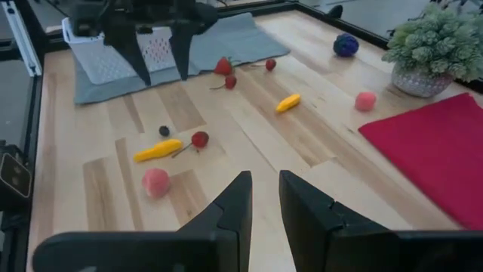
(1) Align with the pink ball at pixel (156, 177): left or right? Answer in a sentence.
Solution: Aligning the TCP with the pink ball at pixel (156, 177) requires a shift to the left.
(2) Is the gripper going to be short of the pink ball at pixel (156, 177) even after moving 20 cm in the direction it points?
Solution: No.
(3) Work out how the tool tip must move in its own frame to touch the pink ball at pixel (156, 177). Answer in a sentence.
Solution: Using the gripper's own axes, the move from the fingertips to the pink ball at pixel (156, 177) is 10.8 cm to the left, 8.3 cm down and 14.5 cm forward.
